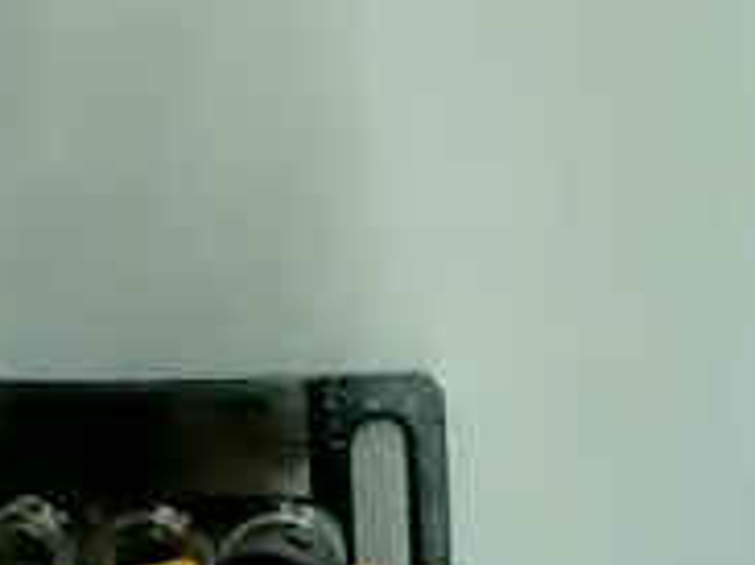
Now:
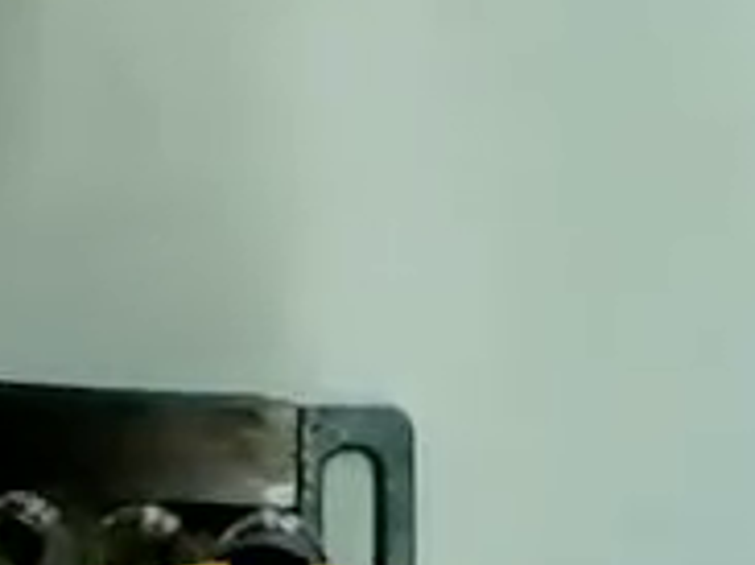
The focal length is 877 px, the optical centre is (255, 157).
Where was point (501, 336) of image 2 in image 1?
[528, 295]
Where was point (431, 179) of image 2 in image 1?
[446, 132]
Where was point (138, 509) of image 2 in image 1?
[151, 509]
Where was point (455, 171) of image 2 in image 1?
[472, 121]
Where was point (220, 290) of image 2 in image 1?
[231, 266]
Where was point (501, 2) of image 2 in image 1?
out of view
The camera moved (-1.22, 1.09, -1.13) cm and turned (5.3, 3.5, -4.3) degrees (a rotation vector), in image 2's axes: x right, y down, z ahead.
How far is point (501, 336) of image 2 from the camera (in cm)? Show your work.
Same point in image 1: (528, 295)
Lens distortion: too large to triangulate
Depth by eye ≈ 20.9 cm
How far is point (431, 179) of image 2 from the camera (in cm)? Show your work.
Same point in image 1: (446, 132)
Lens distortion: small
Corrected for the turn = (446, 132) rotated by (-5.3, -3.5, 4.3) degrees = (389, 225)
Parallax in y = 225 - 179 = 46 px
Pixels from centre = 225 - 157 = 68 px
Depth = (focal length × move down - pixels from centre × move ahead) / parallax = (877 × 1.09 - 68 × (-1.13)) / 46 = (955.93 - (-76.84)) / 46 = 1032.77 / 46 = 22.5 cm
